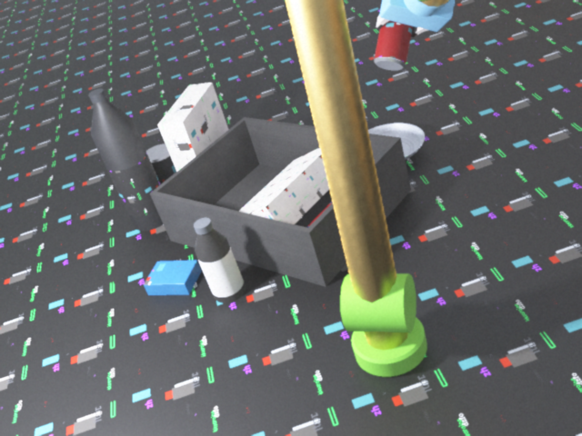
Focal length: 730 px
A straight line from the box located at (173,278) to the bottle located at (217,262) would be 14 centimetres long.
The real-world width of the box located at (173,278) is close to 10 centimetres.
Side to side, the width of the bottle located at (217,262) is about 6 centimetres.
The box located at (173,278) appears at a camera distance of 134 centimetres.
